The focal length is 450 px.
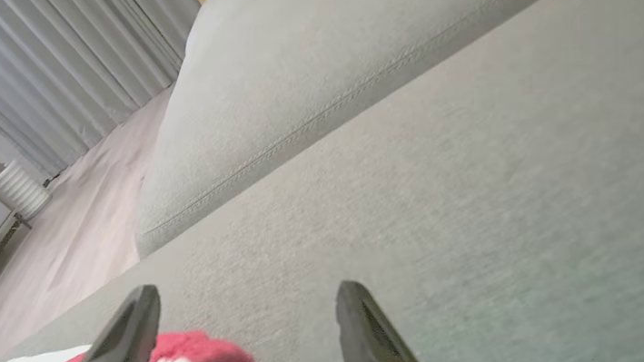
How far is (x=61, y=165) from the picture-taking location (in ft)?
12.060

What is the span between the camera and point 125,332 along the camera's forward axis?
0.265 feet

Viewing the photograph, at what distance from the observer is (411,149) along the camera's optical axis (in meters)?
0.246

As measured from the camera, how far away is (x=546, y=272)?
14.7cm

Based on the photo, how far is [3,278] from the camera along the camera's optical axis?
217.8 centimetres

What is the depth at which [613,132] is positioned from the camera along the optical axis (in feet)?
0.599

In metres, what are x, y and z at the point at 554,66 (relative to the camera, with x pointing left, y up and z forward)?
(-0.107, 0.052, 0.241)

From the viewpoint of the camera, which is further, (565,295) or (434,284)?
(434,284)

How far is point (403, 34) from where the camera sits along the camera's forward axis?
0.487 m

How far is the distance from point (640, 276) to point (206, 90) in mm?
638

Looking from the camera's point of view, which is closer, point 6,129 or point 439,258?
point 439,258

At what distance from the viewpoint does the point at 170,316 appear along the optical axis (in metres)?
0.234

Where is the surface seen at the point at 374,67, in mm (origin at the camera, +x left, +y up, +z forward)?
(-49, 109, 481)

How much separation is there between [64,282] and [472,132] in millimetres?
1754

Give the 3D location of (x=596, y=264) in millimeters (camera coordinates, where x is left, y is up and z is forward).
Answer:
(-79, -25, 142)

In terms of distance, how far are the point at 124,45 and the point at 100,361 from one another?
3781mm

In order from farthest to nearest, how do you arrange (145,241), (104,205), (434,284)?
(104,205) → (145,241) → (434,284)

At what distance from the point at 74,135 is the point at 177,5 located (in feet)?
4.433

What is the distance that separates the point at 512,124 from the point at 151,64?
366.1cm

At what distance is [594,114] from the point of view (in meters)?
0.196

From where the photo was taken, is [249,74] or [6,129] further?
[6,129]

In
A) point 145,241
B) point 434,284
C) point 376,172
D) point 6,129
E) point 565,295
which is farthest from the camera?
point 6,129

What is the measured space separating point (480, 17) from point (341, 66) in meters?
0.132
